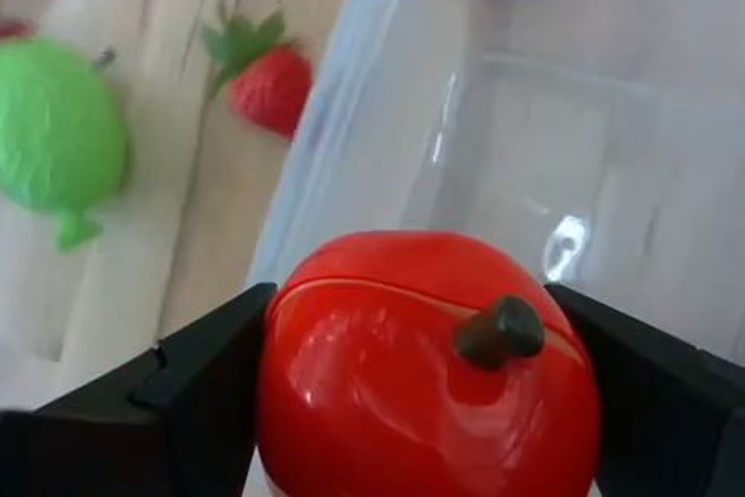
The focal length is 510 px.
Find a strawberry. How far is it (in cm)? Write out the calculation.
Pixel: (264, 67)
Endpoints: (205, 42), (310, 86)
Span in the image = sqrt((310 - 205)^2 + (86 - 42)^2) = 114 px
Physical span ≈ 4.1 cm
Distance from the camera = focal length * physical span / span in the image = 510 * 4.1 / 114 = 18.3 cm
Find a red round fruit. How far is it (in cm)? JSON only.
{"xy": [391, 420], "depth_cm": 6.9}
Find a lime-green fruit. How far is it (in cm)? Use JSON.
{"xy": [43, 127], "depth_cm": 17.6}
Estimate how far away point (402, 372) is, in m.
0.071
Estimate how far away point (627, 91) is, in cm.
18.7
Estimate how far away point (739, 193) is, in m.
0.179
